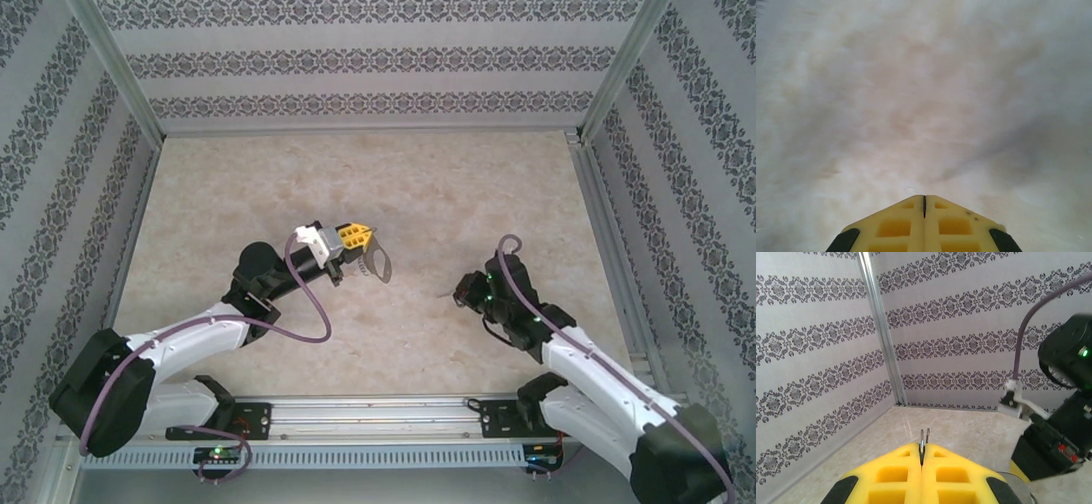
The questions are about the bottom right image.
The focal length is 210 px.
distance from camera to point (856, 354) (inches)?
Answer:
29.4 in
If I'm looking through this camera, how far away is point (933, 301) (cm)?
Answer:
71.2 cm
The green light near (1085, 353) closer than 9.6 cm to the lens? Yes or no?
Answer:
no
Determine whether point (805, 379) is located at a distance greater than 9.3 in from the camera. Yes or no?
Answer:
yes
